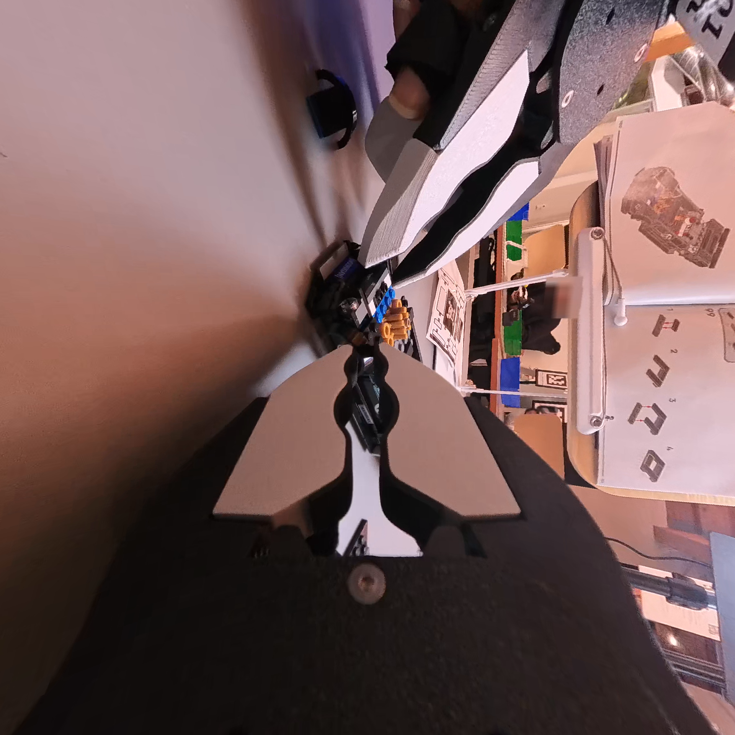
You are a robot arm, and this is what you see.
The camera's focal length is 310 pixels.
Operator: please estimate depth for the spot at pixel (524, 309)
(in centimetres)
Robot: approximately 228.3 centimeters
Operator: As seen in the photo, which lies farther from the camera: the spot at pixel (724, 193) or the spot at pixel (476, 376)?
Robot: the spot at pixel (476, 376)
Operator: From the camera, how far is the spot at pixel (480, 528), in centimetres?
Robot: approximately 6.1 centimeters
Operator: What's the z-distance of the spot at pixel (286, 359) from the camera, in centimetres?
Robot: approximately 13.2 centimeters
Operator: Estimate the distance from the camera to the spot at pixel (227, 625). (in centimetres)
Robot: approximately 4.5 centimeters
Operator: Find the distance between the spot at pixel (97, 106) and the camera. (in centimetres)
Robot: approximately 7.2 centimeters
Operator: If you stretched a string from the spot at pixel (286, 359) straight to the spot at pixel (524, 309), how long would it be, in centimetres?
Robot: approximately 249.8 centimeters
